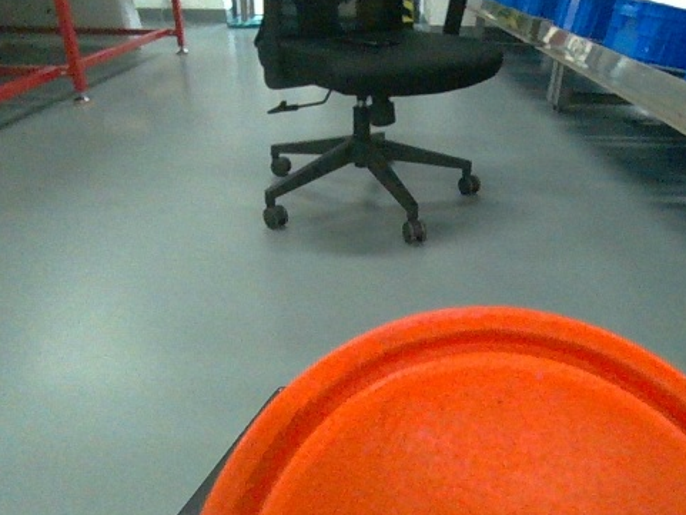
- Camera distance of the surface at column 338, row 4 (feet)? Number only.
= 5
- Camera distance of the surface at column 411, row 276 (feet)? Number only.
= 4
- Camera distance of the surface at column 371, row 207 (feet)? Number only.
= 5
